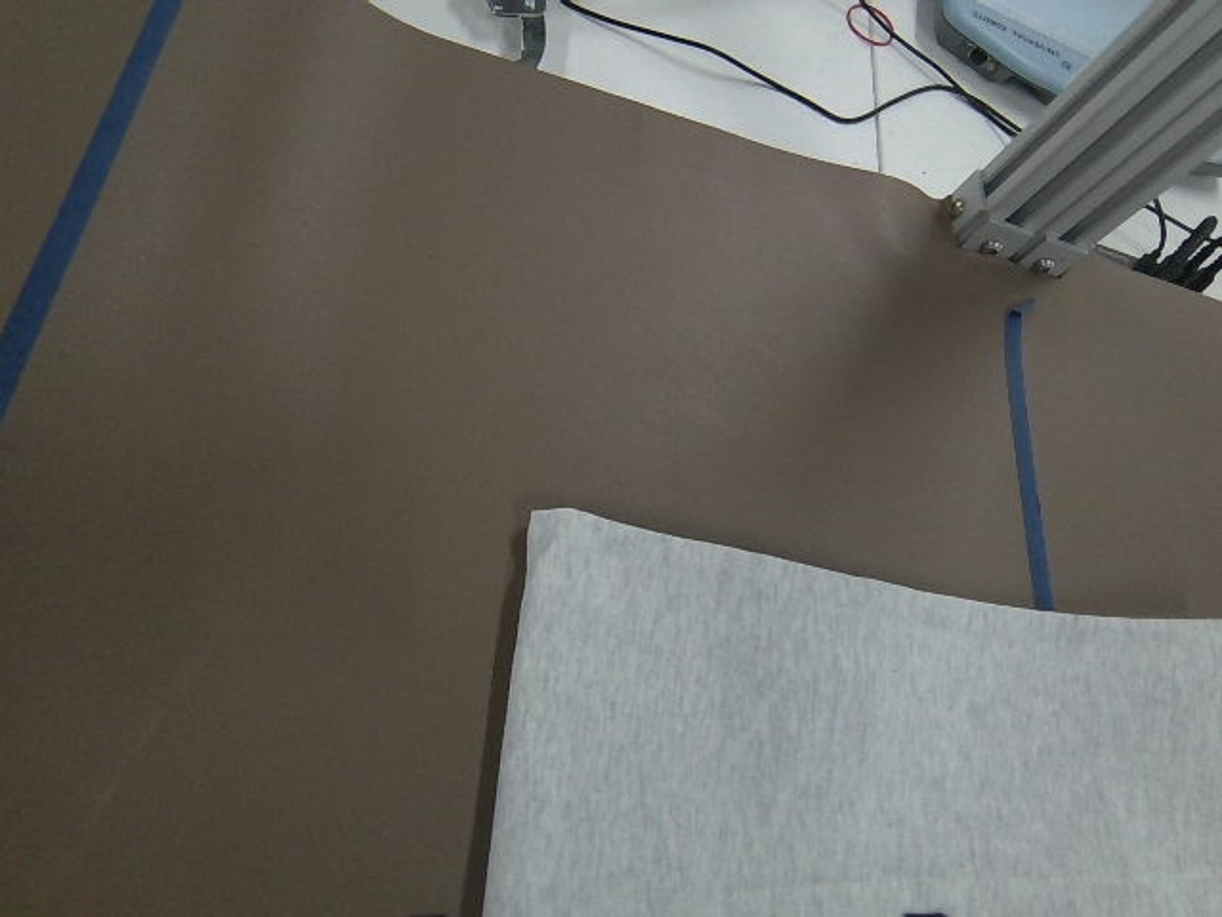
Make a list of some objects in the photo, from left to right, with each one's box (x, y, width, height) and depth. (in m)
1. blue tape strip: [0, 0, 181, 424]; 0.284 m
2. gray cloth: [485, 510, 737, 407]; 0.301 m
3. blue tape strip: [1004, 300, 50, 311]; 0.393 m

